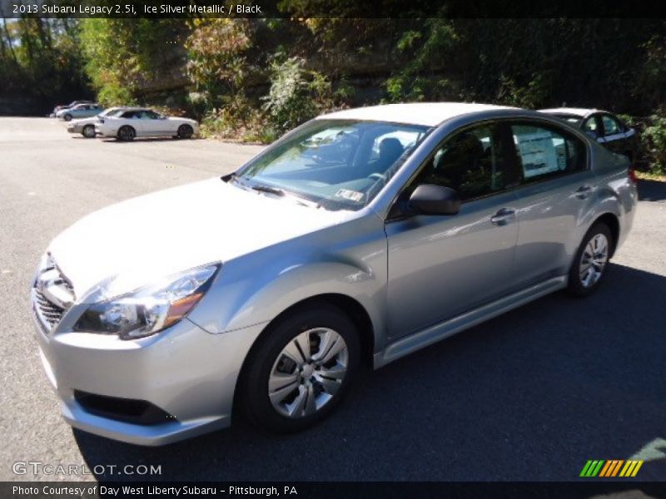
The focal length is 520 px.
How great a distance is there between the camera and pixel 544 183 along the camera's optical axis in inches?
152

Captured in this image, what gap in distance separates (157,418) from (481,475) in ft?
5.10

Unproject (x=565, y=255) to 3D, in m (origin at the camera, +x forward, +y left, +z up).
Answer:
(4.13, -1.85, -0.05)

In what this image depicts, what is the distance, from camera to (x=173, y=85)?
3092 centimetres

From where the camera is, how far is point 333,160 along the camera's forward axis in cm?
362

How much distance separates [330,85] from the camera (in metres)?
19.7

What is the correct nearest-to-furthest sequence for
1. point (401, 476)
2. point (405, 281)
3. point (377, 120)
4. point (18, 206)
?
point (401, 476) < point (405, 281) < point (377, 120) < point (18, 206)

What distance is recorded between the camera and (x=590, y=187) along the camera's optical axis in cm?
420

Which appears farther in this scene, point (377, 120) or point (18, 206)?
point (18, 206)

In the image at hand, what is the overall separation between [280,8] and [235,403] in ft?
69.5

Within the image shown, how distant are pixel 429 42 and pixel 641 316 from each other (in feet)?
45.4

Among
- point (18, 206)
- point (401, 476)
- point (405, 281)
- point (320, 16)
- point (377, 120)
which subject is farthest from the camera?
point (320, 16)

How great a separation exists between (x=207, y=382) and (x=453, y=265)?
1.67 meters

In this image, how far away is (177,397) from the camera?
7.68 feet

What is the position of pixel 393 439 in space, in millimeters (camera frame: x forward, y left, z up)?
(2756, -320, -1010)

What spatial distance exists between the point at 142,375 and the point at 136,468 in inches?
24.1

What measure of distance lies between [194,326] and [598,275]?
3718mm

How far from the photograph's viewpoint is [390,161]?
3.23 metres

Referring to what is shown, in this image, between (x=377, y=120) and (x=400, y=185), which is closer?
(x=400, y=185)

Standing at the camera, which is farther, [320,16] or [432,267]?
[320,16]

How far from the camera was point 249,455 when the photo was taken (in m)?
2.64

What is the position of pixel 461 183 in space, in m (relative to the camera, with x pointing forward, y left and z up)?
(3.38, -0.84, 0.43)

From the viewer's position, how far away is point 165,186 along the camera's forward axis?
10492 millimetres
